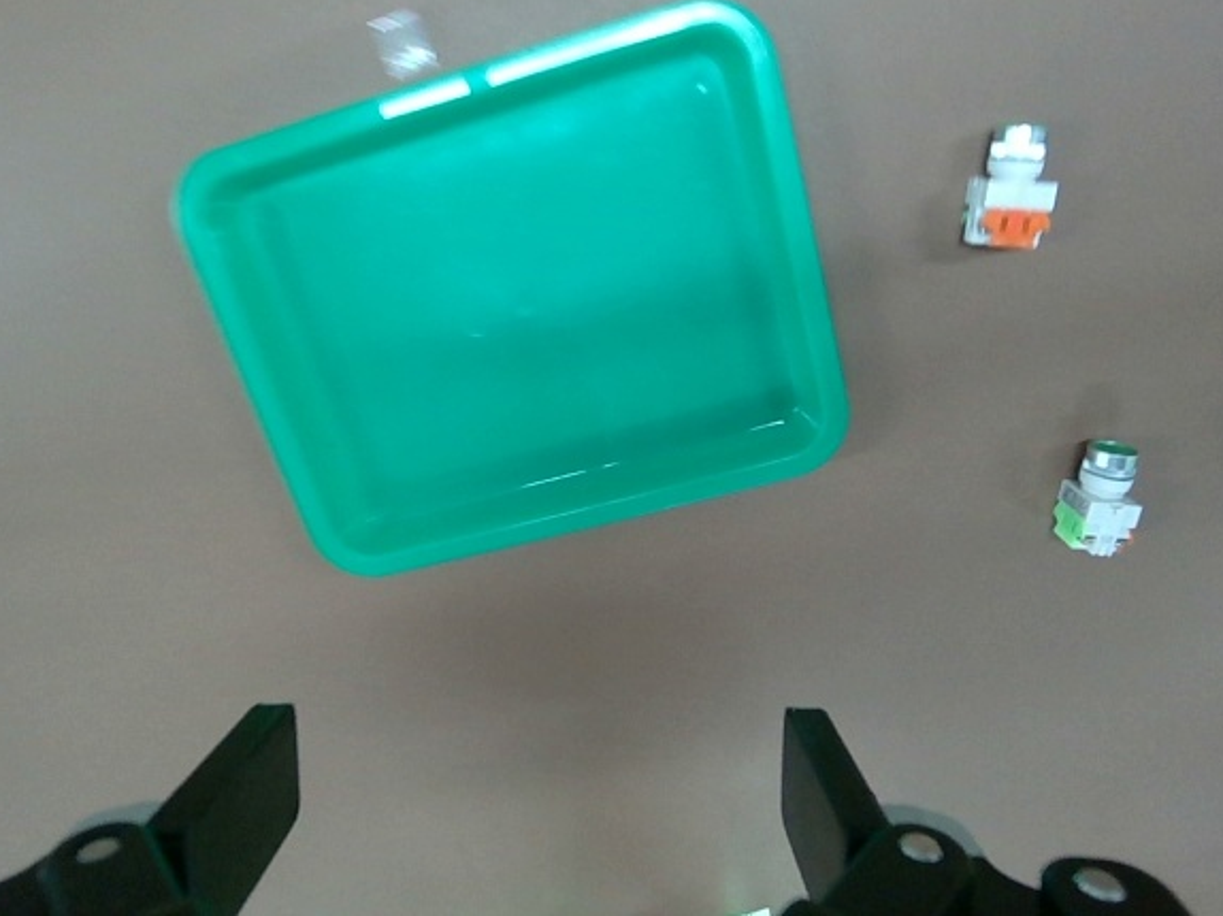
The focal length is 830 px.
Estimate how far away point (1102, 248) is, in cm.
46.3
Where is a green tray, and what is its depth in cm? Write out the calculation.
Pixel: (514, 288)
Edges: (248, 390), (808, 216)
Span in pixels = √((808 − 248)² + (390 − 216)²) = 586 px
Actual span ≈ 32.3 cm
Depth = focal length × actual span / span in pixels = 830 × 32.3 / 586 = 45.7 cm
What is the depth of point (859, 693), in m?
0.564
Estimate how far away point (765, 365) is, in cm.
48.4
